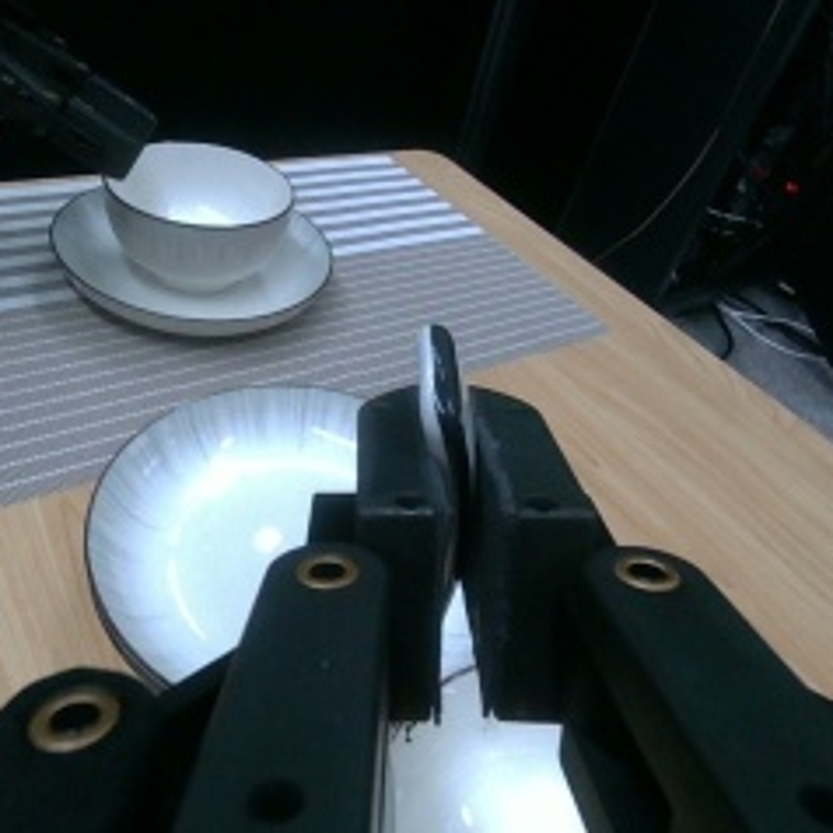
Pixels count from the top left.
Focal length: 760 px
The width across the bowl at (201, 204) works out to 10.2 cm.
